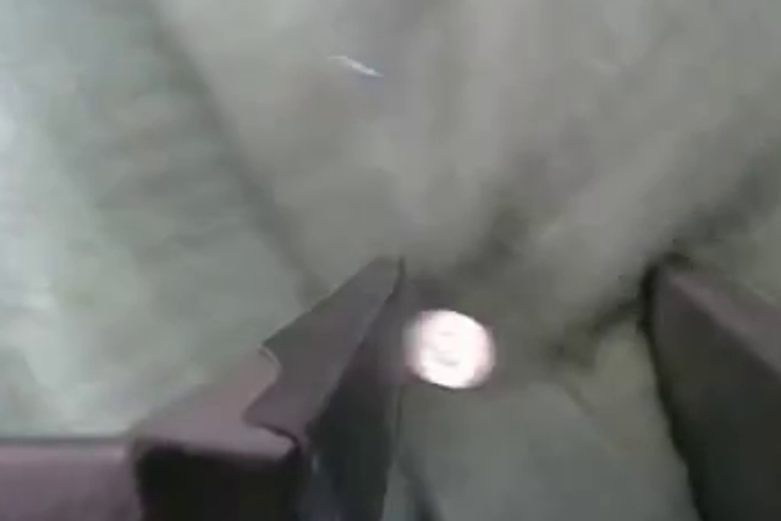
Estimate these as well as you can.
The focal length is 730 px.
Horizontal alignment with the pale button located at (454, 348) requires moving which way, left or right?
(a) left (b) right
a
